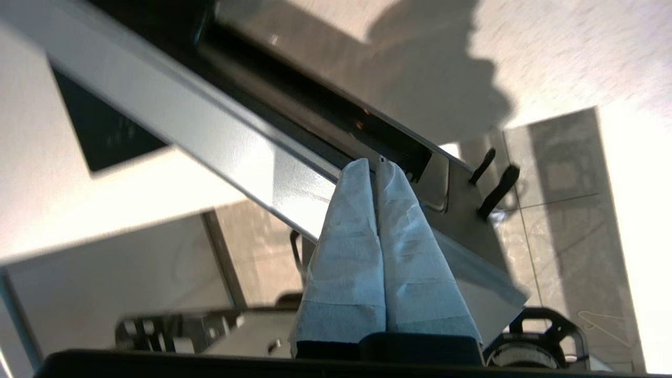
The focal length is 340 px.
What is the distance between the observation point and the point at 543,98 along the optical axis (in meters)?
0.329

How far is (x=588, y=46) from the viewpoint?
0.309 meters

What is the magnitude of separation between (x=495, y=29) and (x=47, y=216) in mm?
762

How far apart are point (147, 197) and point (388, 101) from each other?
393mm

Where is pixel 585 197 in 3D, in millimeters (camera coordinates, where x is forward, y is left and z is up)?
(958, -707, -20)

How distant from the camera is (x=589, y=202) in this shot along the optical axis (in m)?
0.958

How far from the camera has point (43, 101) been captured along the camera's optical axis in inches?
21.67

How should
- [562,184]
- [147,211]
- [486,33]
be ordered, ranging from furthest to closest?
[562,184] → [147,211] → [486,33]

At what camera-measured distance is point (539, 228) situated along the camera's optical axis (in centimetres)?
101.2

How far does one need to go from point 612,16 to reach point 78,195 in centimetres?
75.4

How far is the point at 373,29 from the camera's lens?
14.41 inches

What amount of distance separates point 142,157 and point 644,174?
618mm

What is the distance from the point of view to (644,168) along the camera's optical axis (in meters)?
0.323

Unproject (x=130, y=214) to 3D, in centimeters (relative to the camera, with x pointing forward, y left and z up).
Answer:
(53.6, 33.2, -3.8)

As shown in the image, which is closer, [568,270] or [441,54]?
[441,54]

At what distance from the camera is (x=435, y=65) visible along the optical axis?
355mm

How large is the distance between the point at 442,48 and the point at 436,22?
27 millimetres

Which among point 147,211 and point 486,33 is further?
point 147,211

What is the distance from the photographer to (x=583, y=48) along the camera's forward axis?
310 mm

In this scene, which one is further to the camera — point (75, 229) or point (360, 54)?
point (75, 229)

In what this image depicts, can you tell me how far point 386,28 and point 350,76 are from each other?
63mm

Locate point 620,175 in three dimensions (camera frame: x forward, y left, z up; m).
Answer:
(0.329, -0.278, 0.015)

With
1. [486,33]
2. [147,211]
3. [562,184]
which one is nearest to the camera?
[486,33]
